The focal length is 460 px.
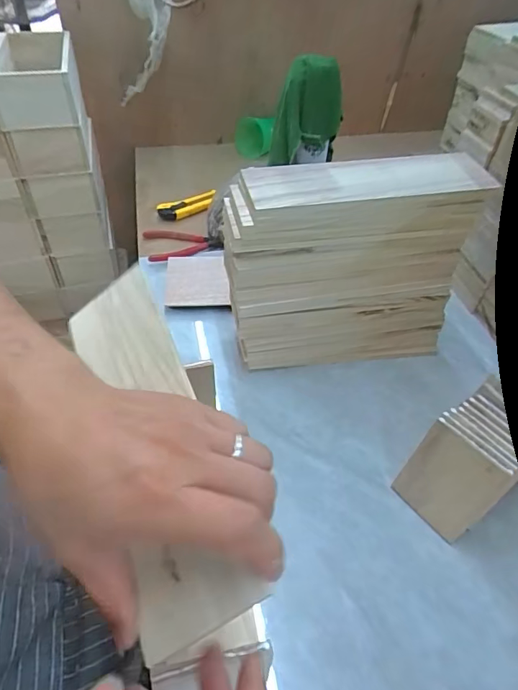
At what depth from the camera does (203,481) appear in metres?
0.21

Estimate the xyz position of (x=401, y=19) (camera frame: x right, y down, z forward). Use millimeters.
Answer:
(268, -614, 873)

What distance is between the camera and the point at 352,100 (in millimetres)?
1042

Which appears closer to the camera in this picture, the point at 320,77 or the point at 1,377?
the point at 1,377

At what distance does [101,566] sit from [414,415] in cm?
40.6

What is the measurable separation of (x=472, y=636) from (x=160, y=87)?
3.570 ft

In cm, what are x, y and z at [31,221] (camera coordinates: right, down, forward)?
(-39.5, -21.5, 80.1)

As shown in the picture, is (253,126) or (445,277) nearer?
(445,277)

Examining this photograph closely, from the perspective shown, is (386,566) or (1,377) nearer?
(1,377)

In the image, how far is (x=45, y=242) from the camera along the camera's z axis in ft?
2.74

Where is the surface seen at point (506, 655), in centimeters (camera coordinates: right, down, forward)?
(20.2, 25.4, 37.8)

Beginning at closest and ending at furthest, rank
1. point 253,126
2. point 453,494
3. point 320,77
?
point 453,494 → point 320,77 → point 253,126

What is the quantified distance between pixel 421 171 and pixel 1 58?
28.81 inches

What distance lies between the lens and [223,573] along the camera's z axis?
230 millimetres

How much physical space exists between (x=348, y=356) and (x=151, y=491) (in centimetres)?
42.0

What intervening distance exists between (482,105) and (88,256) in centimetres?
68.9

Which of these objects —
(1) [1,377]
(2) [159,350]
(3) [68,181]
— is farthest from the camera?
(3) [68,181]

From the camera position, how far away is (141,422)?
22.4 centimetres

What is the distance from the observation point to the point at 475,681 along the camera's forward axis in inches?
14.42

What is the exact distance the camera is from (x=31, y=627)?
34.1 centimetres

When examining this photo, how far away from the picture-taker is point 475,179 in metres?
0.46

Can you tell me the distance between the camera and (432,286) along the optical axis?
518 millimetres

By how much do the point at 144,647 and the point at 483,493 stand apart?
0.31m
